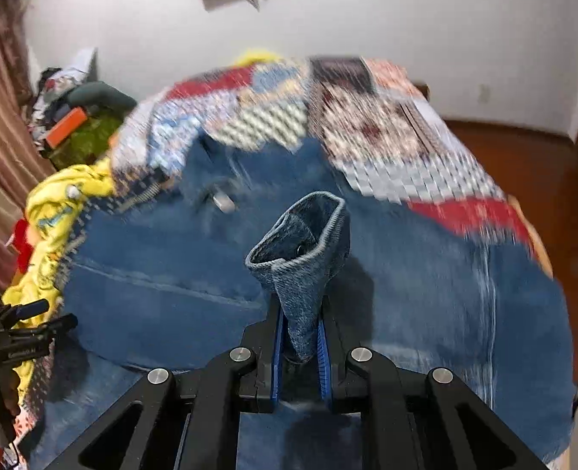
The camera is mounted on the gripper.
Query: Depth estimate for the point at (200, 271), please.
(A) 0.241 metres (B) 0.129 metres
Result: (A)
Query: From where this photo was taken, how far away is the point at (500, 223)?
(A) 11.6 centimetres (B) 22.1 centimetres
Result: (B)
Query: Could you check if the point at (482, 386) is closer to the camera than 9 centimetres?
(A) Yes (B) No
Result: (B)
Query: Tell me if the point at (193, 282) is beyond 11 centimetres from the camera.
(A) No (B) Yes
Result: (B)
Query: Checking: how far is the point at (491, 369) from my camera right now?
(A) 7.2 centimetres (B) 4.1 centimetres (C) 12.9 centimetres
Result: (C)
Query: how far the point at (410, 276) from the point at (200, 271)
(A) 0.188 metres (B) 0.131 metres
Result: (A)
